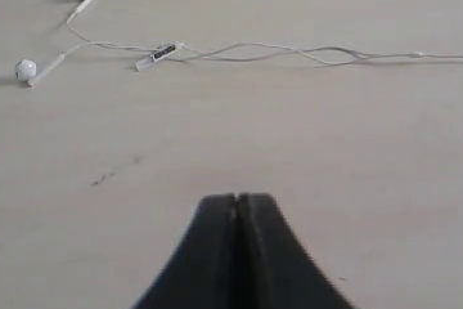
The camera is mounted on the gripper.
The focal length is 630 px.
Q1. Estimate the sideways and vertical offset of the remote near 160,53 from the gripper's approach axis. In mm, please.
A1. left: 55 mm and down: 84 mm

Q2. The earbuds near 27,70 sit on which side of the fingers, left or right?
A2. left

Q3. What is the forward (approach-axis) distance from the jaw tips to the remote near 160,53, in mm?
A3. 359 mm

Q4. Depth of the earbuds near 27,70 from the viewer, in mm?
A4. 461 mm

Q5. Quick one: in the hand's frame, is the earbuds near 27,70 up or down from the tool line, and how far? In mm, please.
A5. down: 88 mm

